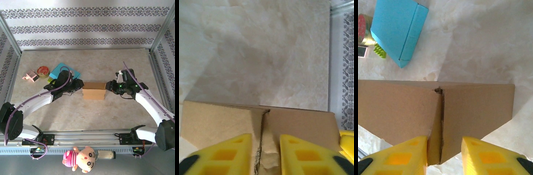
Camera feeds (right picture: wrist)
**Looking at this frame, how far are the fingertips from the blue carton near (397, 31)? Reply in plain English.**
32.2 cm from the fingertips.

